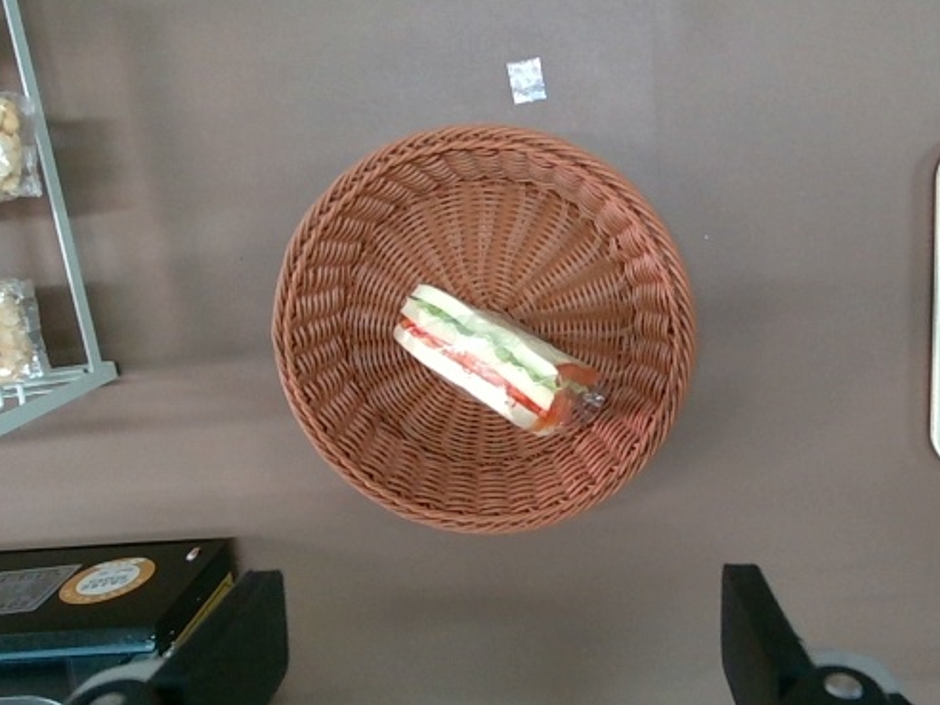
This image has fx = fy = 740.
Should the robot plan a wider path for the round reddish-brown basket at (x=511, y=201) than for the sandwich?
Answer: yes
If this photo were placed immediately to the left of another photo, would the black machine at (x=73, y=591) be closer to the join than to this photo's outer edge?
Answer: no
